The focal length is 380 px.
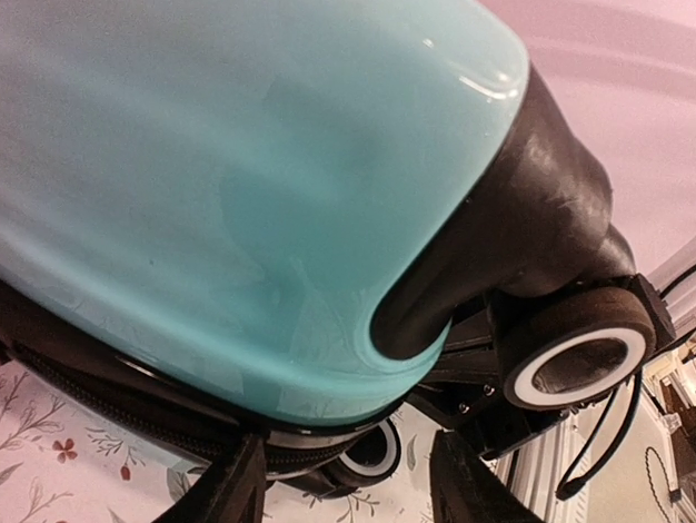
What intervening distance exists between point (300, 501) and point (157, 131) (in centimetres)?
22.4

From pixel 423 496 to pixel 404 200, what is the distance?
267 mm

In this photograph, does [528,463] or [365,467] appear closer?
[365,467]

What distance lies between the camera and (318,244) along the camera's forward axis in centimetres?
7.2

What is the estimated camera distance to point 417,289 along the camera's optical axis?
0.078m

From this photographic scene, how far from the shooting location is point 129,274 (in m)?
0.075

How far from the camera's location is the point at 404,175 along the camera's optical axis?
6.4 centimetres

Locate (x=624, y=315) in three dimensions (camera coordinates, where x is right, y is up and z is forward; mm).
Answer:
(84, -17, 93)

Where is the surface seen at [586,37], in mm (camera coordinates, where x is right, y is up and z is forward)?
(403, 376, 474)

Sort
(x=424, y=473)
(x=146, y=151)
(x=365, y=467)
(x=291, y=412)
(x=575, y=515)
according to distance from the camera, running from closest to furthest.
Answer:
(x=146, y=151) → (x=291, y=412) → (x=365, y=467) → (x=424, y=473) → (x=575, y=515)

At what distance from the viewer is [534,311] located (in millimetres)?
102

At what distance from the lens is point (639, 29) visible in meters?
0.422

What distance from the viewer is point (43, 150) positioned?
60 mm

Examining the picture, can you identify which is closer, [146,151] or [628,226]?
[146,151]

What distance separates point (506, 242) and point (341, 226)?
0.117 ft

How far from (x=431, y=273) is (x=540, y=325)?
0.049 metres

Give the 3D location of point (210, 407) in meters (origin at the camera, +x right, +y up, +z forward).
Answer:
(-0.037, -0.040, 0.093)

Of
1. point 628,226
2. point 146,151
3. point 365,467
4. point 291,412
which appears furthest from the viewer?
point 628,226

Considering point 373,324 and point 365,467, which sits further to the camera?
point 365,467

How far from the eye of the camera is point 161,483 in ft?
0.547

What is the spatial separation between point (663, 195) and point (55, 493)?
86.9cm

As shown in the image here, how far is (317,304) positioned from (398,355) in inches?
0.95

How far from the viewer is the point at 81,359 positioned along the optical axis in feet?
0.282
